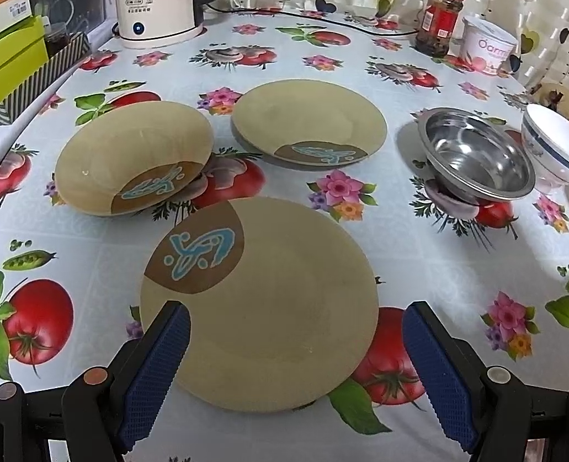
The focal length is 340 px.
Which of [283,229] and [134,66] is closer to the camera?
[283,229]

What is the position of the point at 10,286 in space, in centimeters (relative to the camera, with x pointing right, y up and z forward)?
(-21.4, -4.6, 19.9)

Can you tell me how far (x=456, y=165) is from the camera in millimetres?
316

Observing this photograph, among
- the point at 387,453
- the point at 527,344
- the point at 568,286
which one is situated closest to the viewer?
the point at 387,453

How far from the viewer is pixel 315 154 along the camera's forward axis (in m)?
0.279

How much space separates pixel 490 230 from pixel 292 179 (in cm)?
18.5

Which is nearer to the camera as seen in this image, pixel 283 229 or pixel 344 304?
pixel 344 304

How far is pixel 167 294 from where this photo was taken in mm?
203

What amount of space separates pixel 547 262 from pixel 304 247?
23.2 centimetres

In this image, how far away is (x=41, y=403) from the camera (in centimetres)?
6.3

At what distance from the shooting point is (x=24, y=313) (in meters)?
0.189

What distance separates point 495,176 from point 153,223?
326 mm

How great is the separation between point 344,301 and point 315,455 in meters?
0.098

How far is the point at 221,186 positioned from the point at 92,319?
5.71 inches

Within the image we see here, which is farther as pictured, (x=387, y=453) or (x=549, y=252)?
(x=549, y=252)

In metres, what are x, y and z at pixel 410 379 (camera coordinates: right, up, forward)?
(0.078, -0.093, 0.187)

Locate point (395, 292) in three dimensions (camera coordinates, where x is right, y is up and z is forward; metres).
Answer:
(0.077, -0.043, 0.225)

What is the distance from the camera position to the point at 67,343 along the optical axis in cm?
18.3

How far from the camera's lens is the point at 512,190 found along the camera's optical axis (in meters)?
0.265

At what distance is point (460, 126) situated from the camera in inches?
11.94

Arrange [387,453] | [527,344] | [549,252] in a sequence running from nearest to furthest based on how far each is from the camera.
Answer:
1. [387,453]
2. [527,344]
3. [549,252]

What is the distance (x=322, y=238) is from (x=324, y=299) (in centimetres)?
4.4

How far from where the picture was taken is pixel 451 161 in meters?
0.316
